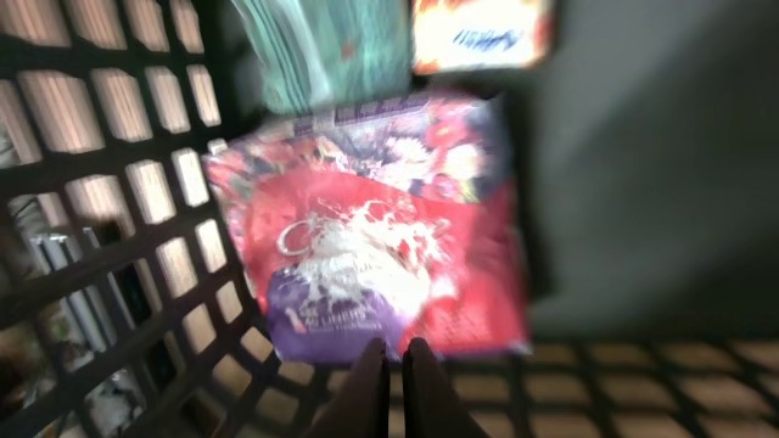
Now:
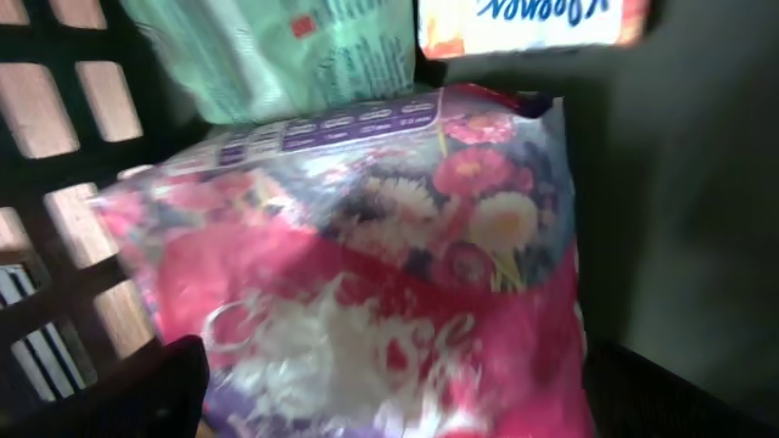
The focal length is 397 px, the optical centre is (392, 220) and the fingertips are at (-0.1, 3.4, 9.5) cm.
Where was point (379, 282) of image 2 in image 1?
[393, 201]
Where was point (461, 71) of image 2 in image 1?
[436, 81]
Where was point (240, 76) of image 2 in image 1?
[307, 80]
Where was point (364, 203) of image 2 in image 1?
[385, 153]
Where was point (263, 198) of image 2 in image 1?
[323, 153]
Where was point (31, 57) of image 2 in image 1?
[166, 65]
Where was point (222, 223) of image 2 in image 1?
[295, 170]
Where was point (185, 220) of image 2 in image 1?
[271, 169]
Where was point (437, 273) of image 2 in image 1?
[427, 192]
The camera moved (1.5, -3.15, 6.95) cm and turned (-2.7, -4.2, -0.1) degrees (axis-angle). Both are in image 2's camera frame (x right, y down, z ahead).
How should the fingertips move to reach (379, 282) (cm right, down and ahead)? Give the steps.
In image 1: (393, 201)
Lens distortion: small
Corrected for the turn = (393, 201) rotated by (2.7, 4.2, 0.1) degrees = (422, 182)
Parallax in y = 182 - 282 = -100 px
Pixels from centre = 182 - 220 = -38 px
Depth = (focal length × move down - pixels from centre × move ahead) / parallax = (397 × (-3.15) - (-38) × 6.95) / (-100) = (-1250.55 - (-264.1)) / (-100) = -986.45 / (-100) = 9.9 cm
Right of the camera = (x - centre x) × depth / focal length = (379 - 392) × 9.9 / 397 = -0.3 cm
Down from the camera = (y - centre y) × depth / focal length = (282 - 220) × 9.9 / 397 = 1.5 cm
Offset = (right, down, depth) - fingertips = (-0.3, 1.5, 9.9) - (-0.1, 3.4, 9.5) = (-0.2, -1.9, 0.4) cm
Between the fingers? maybe
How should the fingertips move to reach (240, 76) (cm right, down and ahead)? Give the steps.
In image 1: (307, 80)
Lens distortion: small
Corrected for the turn = (307, 80) rotated by (2.7, 4.2, 0.1) degrees = (336, 60)
Parallax in x = 336 - 240 = 96 px
Pixels from centre = 336 - 392 = -56 px
Depth = (focal length × move right - pixels from centre × move ahead) / parallax = (397 × 1.5 - (-56) × 6.95) / 96 = (595.5 - (-389.2)) / 96 = 984.7 / 96 = 10.3 cm
Right of the camera = (x - centre x) × depth / focal length = (240 - 392) × 10.3 / 397 = -3.9 cm
Down from the camera = (y - centre y) × depth / focal length = (76 - 220) × 10.3 / 397 = -3.7 cm
Offset = (right, down, depth) - fingertips = (-3.9, -3.7, 10.3) - (-0.1, 3.4, 9.5) = (-3.8, -7.1, 0.8) cm
Between the fingers? no
